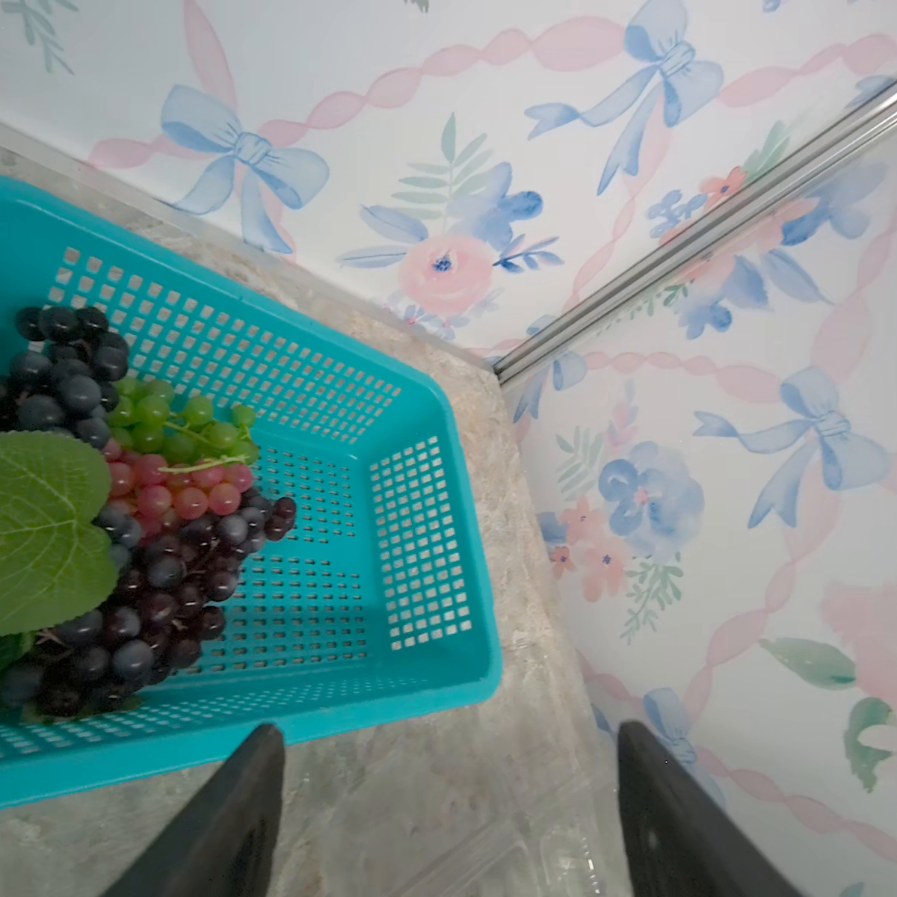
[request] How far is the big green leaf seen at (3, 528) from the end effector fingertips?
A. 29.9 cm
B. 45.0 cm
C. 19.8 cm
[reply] C.
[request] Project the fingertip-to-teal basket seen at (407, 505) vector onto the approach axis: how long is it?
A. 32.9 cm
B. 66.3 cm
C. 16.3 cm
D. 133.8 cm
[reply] A.
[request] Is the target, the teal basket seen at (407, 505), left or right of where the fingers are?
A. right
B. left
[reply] B.
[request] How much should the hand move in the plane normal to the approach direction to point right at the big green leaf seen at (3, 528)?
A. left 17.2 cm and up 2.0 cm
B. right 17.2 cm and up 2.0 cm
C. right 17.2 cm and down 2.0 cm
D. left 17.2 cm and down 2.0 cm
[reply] D.
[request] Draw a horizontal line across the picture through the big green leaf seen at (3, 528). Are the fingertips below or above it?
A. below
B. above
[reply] A.
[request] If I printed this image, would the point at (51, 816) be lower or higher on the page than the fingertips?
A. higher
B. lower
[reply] B.
